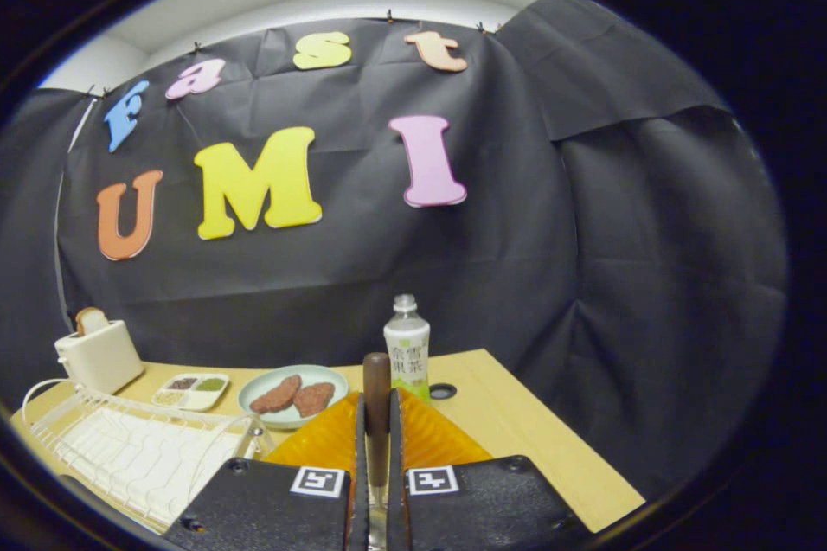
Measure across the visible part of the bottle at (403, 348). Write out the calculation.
Real span ~ 5.2 cm
Edges: (386, 348), (428, 348)
Span in the image = 428 - 386 = 42 px
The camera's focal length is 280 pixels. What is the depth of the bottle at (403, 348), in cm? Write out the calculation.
Distance from the camera = focal length * real span / span in the image = 280 * 5.2 / 42 = 34.7 cm
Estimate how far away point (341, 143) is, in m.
0.612
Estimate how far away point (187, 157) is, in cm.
57.8
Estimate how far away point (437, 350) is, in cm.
69.4
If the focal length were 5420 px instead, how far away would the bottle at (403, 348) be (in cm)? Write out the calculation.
Distance from the camera = focal length * real span / span in the image = 5420 * 5.2 / 42 = 671.0 cm
